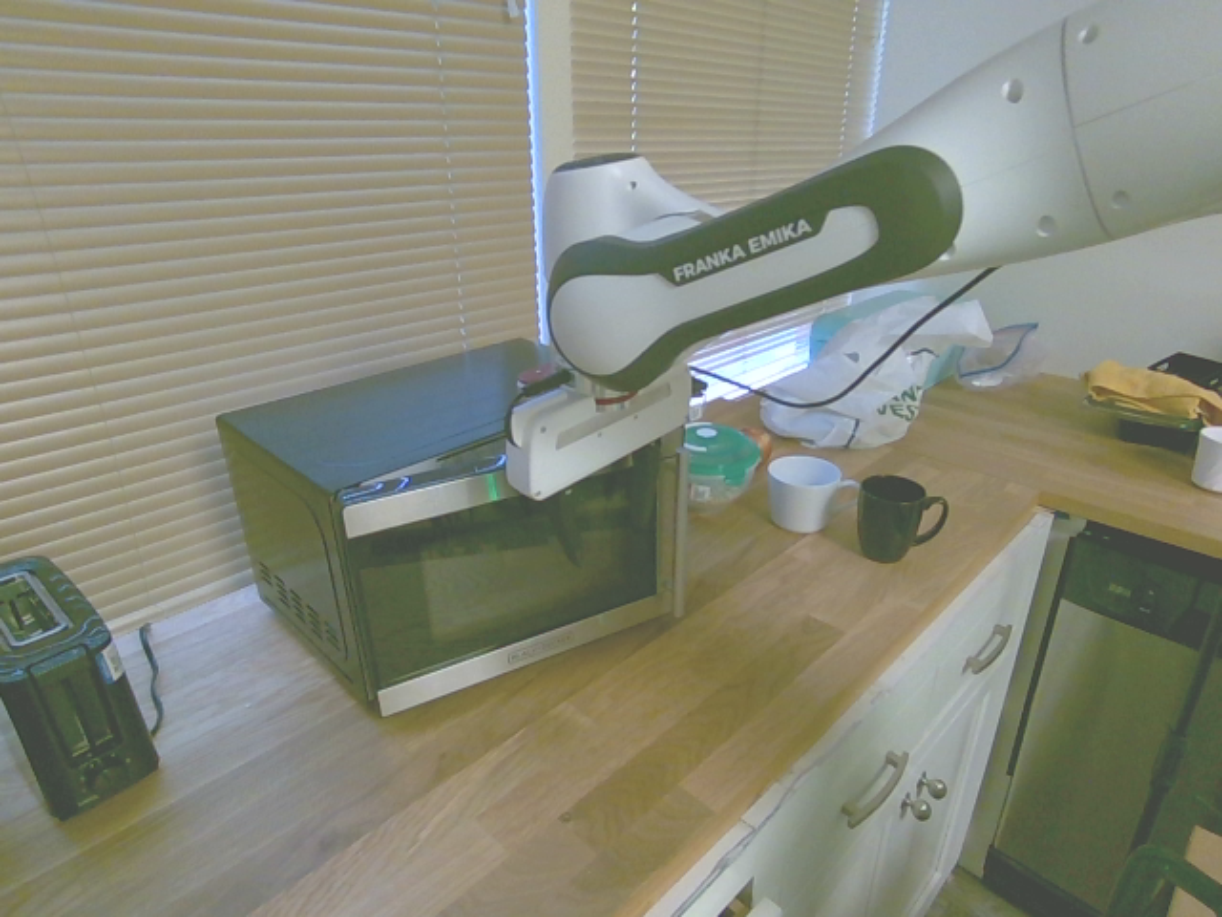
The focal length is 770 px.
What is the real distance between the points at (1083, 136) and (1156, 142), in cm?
2.8
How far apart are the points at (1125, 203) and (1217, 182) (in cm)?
3.3
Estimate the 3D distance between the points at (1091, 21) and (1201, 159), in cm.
7.9
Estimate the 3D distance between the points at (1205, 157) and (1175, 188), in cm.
1.6
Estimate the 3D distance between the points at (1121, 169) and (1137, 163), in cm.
0.6
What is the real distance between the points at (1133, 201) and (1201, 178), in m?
0.025
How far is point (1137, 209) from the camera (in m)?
0.353
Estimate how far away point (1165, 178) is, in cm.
33.7
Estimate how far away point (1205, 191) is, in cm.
34.0
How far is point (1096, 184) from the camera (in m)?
0.349
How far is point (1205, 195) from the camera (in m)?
0.342
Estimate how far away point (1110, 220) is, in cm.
36.3
